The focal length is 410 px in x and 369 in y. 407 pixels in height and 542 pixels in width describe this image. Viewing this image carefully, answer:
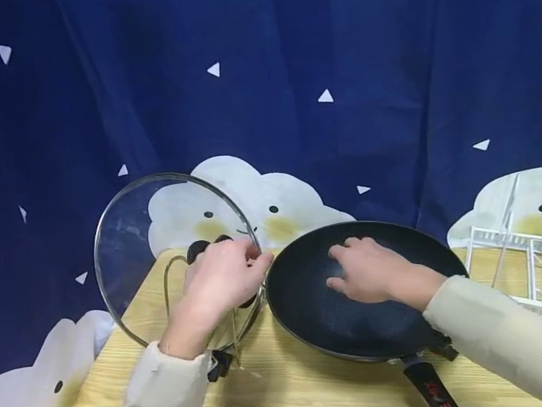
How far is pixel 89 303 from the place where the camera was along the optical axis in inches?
26.41

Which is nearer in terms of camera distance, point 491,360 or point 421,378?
point 491,360

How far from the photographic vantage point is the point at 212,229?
2.782ft

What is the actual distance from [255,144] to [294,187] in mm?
115

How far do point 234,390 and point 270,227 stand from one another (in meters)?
0.351

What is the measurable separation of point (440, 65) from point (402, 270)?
34.4cm

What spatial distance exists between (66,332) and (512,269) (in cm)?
72.0

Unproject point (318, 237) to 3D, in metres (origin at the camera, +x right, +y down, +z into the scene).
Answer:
(0.088, 0.071, 0.741)

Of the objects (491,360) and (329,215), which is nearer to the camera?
(491,360)

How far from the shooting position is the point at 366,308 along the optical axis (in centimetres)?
63.3

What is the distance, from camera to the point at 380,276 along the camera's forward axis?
1.339 ft

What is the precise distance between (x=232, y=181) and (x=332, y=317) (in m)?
0.323

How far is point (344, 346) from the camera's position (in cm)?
61.4

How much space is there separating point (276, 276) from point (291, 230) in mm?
123

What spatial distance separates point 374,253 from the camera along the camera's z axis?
17.39 inches

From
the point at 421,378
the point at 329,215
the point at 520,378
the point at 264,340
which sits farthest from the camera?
the point at 329,215

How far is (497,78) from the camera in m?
0.562

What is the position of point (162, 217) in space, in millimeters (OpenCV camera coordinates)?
(-216, 32, 832)

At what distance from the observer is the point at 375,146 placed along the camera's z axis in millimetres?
672

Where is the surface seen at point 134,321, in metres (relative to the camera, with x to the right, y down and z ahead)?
(-0.245, 0.238, 0.740)

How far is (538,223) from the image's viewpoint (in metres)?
0.703

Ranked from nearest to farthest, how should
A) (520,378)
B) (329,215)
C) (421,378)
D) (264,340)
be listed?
1. (520,378)
2. (421,378)
3. (264,340)
4. (329,215)
